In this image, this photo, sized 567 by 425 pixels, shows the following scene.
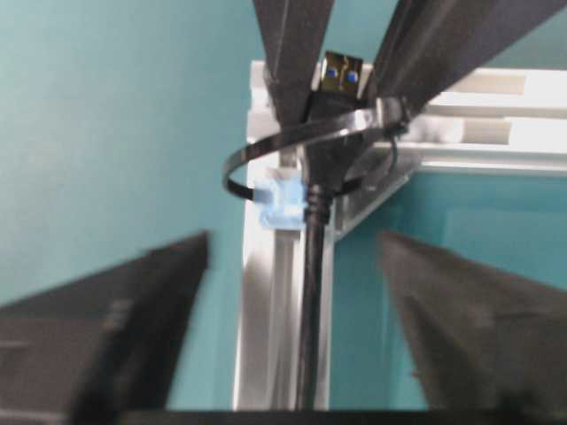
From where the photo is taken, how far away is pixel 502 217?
212 millimetres

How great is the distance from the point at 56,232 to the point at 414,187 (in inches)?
5.33

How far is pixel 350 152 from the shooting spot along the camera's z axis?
0.498ft

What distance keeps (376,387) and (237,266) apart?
0.065 meters

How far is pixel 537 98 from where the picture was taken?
189 mm

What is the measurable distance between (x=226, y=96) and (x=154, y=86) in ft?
0.095

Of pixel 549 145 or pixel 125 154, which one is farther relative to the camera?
pixel 125 154

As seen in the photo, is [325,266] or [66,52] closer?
[325,266]

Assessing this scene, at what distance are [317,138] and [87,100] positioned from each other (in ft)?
0.436

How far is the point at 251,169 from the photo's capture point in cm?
18.7

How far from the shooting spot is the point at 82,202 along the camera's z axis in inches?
8.59

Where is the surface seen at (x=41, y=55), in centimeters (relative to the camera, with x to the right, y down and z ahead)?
(-9.7, -6.7, 23.3)

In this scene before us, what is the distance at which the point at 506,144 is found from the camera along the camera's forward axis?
19.0 centimetres

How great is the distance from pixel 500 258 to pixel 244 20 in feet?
0.444

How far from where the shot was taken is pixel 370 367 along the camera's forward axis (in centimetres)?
20.2

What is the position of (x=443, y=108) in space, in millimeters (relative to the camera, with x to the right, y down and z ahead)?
(54, -37, 190)

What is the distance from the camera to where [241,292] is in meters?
0.184

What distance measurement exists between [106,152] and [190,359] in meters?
0.085

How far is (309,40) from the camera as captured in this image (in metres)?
0.121

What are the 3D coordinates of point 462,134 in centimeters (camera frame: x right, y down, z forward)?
(6.0, -2.9, 19.0)

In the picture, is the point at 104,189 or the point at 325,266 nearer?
the point at 325,266
